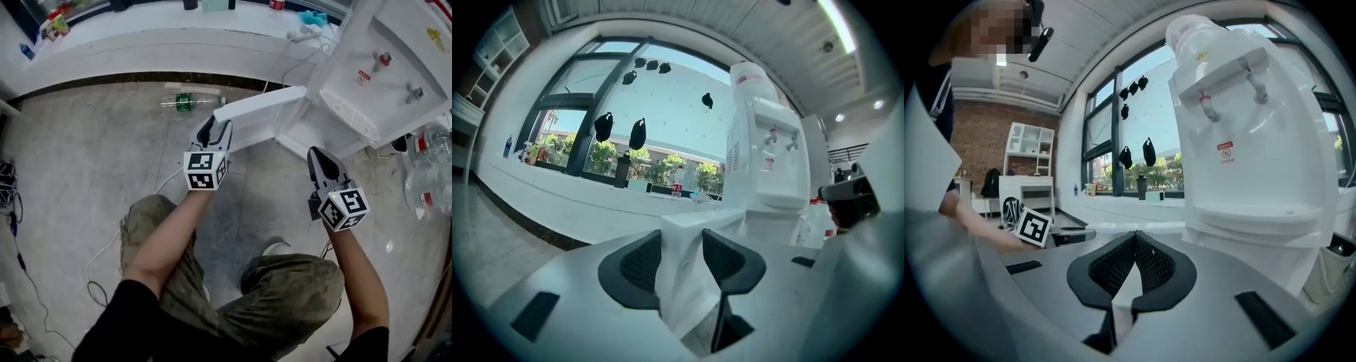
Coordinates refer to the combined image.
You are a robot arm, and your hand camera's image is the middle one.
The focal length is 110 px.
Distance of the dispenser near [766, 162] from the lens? 312 millimeters
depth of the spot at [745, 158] 320 millimeters
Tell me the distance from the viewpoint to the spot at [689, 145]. 940 millimeters
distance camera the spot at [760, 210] 265 millimeters
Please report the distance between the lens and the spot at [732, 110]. 1124 millimeters
